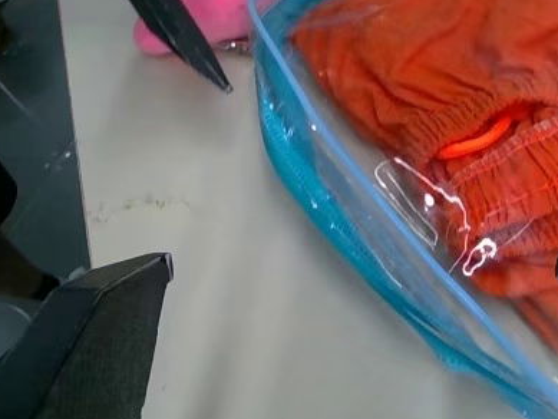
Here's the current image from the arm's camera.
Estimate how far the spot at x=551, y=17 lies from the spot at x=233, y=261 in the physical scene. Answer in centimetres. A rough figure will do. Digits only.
17
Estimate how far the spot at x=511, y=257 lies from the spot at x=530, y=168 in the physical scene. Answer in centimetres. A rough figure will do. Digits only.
3
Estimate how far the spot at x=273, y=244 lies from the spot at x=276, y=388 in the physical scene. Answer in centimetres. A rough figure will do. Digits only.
7
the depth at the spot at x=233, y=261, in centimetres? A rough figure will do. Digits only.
25
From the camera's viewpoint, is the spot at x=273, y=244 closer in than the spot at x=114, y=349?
no
